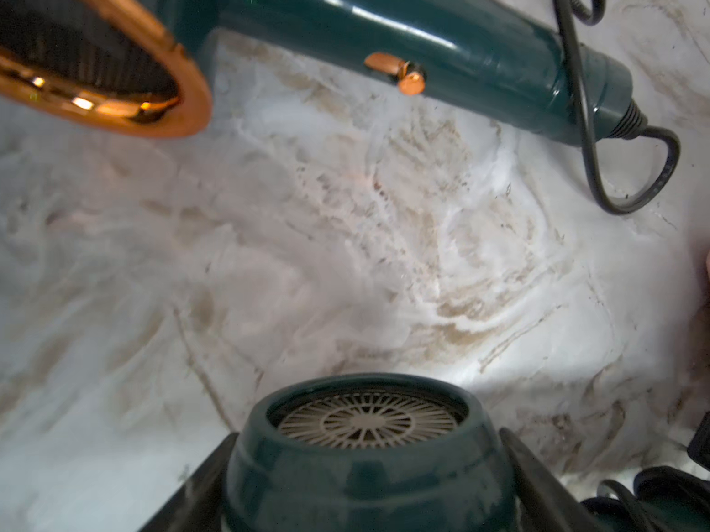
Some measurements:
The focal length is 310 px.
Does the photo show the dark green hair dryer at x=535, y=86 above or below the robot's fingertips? Above.
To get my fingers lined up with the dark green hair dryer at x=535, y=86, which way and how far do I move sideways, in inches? Right: 2.5 inches.
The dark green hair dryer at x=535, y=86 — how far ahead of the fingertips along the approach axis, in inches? 3.0 inches.
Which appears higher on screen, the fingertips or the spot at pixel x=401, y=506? The fingertips.
